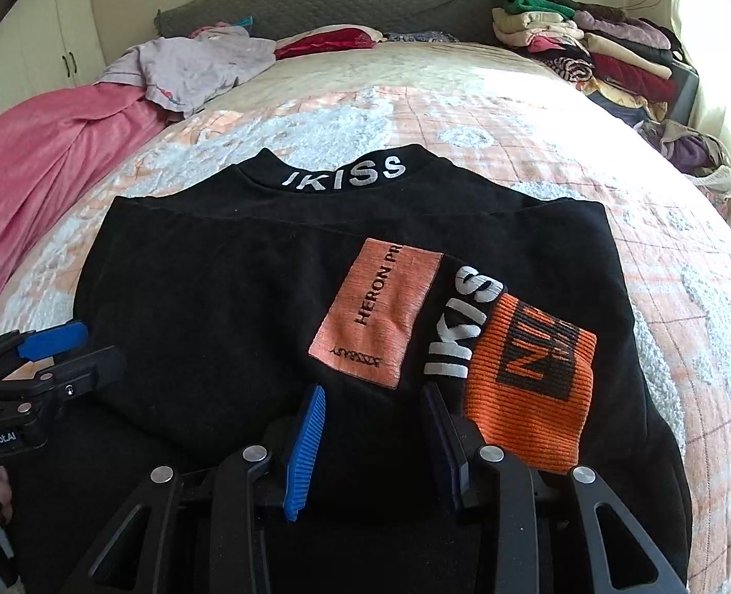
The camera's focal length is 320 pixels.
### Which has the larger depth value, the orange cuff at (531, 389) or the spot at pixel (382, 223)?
spot at pixel (382, 223)

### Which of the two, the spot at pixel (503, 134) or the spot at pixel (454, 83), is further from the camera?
spot at pixel (454, 83)

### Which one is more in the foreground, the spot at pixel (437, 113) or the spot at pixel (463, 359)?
spot at pixel (463, 359)

